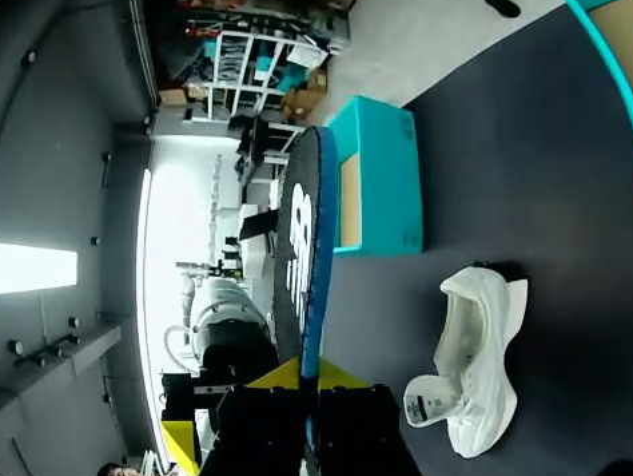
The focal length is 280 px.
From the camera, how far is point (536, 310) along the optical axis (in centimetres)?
27.4

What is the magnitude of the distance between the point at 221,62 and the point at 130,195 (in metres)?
2.779

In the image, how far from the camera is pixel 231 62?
2.992 m

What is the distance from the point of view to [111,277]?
12.841 ft

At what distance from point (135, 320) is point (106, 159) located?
290.0 cm

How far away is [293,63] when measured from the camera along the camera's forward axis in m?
3.304

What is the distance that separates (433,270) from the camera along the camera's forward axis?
478 mm

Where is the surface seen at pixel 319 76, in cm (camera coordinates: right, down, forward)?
(5.1, -206.6, 318.1)

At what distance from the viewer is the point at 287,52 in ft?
10.004

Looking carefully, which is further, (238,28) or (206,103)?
(206,103)

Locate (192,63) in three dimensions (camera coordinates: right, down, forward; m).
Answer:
(-1.537, -2.240, 2.813)

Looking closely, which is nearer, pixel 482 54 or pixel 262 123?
pixel 482 54

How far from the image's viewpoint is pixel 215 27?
90.44 inches

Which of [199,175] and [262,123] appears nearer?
[262,123]

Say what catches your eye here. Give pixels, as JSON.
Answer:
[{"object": "insole", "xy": [303, 241]}]

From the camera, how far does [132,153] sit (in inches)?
162.88

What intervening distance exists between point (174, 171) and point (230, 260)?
207.0cm

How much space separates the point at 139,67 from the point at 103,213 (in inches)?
100.67
